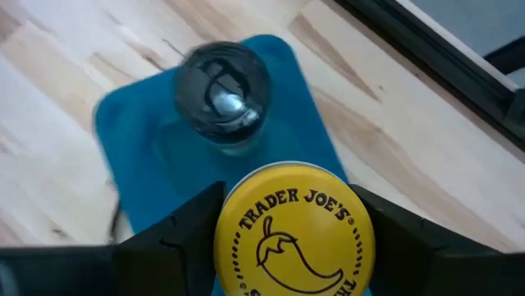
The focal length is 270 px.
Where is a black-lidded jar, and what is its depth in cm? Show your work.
Position in the image: (223, 77)
Endpoints: (184, 62), (264, 119)
Size in the image = √((264 − 184)² + (119 − 62)²) = 98 px
Real size ≈ 4.3 cm
Depth = focal length × real size / size in the image = 270 × 4.3 / 98 = 11.8 cm
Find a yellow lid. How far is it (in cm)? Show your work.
Position in the image: (294, 246)
Endpoints: (216, 229), (372, 229)
Size in the image = 372 − 216 = 156 px
Real size ≈ 4.5 cm
Depth = focal length × real size / size in the image = 270 × 4.5 / 156 = 7.8 cm
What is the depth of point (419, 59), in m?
0.23
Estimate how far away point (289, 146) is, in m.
0.22
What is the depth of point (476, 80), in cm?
21.7
